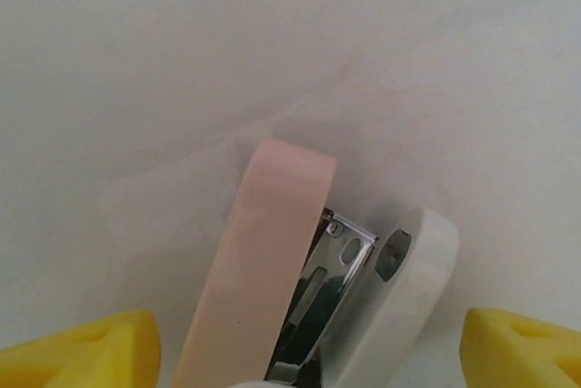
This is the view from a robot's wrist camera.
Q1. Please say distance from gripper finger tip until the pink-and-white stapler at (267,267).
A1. About 0.8 inches

